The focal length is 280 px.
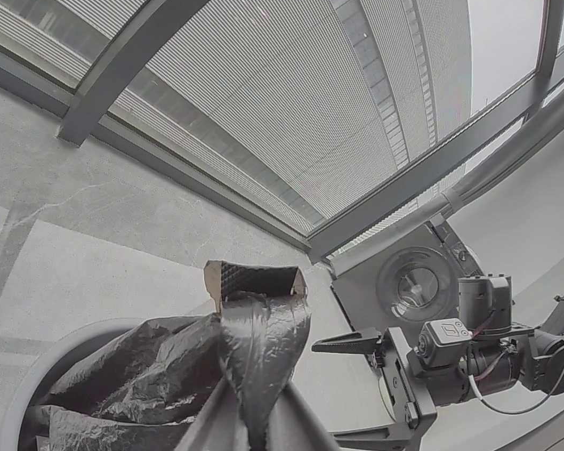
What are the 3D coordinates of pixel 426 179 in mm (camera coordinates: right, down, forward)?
(813, -255, 1452)

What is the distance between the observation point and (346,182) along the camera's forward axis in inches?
54.98

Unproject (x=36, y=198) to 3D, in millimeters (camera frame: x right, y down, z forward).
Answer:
(-454, -52, 391)

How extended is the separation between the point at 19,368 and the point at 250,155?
0.923 meters

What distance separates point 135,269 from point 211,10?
2.128 ft

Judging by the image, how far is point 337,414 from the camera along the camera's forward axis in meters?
0.874

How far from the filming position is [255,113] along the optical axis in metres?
0.871

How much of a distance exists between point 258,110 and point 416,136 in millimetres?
902

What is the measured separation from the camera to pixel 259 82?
785 millimetres

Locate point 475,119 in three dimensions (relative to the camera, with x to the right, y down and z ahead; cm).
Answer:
(110.0, -58.9, 132.8)

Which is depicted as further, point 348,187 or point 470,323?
point 348,187

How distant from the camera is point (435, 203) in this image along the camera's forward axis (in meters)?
1.665

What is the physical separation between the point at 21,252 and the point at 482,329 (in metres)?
0.609

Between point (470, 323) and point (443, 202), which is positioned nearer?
point (470, 323)

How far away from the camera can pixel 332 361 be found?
1.099 metres

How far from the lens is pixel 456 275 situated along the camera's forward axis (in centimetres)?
133.3

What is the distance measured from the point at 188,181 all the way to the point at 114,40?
1.633 ft

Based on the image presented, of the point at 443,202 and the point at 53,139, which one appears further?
the point at 443,202

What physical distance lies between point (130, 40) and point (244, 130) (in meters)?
0.502

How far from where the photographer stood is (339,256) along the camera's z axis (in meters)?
1.843

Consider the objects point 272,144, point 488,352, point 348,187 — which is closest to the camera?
point 488,352

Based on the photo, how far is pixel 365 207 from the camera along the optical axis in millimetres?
1590

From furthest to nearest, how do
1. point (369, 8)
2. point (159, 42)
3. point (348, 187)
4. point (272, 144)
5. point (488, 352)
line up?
point (348, 187)
point (272, 144)
point (369, 8)
point (159, 42)
point (488, 352)
